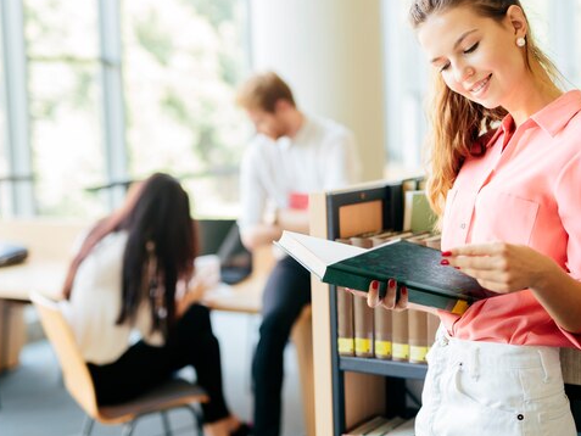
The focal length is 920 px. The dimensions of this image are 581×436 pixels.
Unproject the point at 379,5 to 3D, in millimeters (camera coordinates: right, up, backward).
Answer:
(579, 1384, -5992)

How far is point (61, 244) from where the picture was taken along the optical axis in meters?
4.81

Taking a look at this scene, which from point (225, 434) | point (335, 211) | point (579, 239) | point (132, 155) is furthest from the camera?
point (132, 155)

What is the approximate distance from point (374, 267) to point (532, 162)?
0.30 metres

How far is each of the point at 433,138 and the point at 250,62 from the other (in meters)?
6.05

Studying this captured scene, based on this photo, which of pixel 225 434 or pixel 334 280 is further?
pixel 225 434

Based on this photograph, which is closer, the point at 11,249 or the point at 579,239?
the point at 579,239

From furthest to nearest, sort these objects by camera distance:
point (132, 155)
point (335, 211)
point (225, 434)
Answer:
point (132, 155) > point (225, 434) > point (335, 211)

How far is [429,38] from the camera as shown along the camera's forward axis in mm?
1528

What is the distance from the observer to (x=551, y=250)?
1429 mm

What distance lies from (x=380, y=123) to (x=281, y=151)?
222 centimetres

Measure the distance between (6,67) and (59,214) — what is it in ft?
3.57

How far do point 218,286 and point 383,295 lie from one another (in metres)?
2.38

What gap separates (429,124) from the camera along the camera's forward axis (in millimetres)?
1788

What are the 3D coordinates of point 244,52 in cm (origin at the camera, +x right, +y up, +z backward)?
(-39, 138, -768)

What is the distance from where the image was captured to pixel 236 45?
7.64 meters

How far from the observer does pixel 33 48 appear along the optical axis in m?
6.14

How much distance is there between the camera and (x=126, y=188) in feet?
20.5

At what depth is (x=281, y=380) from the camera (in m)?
3.40

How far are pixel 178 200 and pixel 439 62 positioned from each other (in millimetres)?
1964

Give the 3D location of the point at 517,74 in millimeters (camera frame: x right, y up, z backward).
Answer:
(371, 235, -1510)

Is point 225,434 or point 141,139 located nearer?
point 225,434

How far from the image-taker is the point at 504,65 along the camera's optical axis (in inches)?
58.5
